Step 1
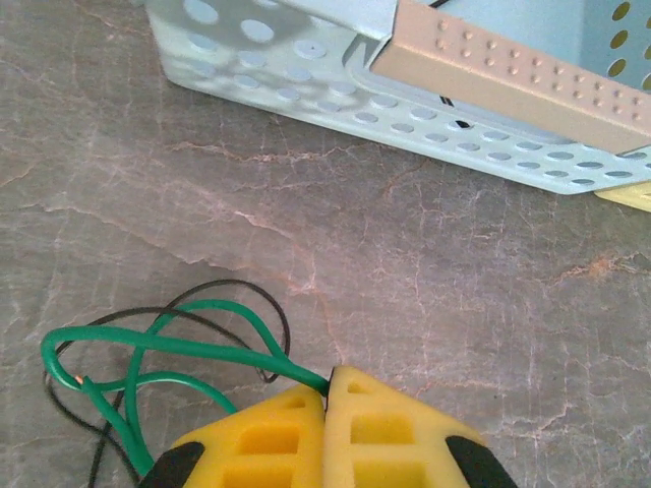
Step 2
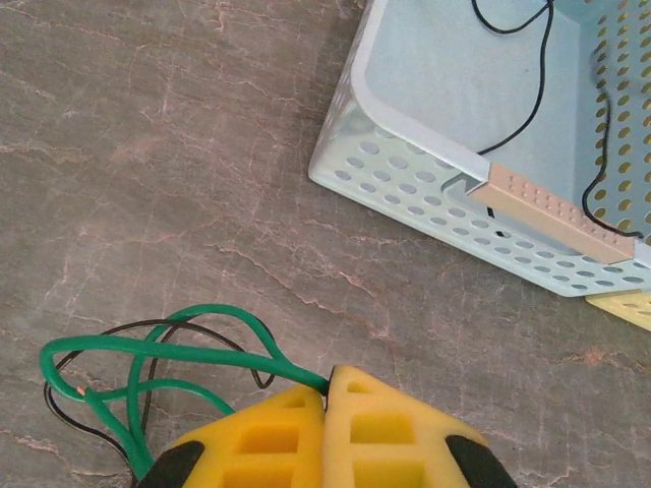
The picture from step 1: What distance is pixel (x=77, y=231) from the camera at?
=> approximately 0.137 m
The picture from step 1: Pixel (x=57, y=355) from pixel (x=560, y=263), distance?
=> approximately 0.217 m
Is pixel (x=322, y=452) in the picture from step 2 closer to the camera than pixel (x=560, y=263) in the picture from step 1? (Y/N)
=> Y
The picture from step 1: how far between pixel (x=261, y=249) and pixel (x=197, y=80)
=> approximately 0.065 m
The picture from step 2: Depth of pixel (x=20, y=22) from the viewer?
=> approximately 0.191 m
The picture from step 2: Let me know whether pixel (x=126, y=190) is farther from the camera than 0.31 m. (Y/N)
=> N
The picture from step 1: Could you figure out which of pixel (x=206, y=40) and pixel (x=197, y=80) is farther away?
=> pixel (x=197, y=80)
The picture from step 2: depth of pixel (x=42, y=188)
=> approximately 0.175 m
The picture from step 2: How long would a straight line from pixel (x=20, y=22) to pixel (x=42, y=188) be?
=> approximately 0.087 m
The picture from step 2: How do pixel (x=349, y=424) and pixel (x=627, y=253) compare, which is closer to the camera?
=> pixel (x=349, y=424)
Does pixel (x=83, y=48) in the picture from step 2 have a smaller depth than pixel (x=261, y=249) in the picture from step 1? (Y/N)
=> N
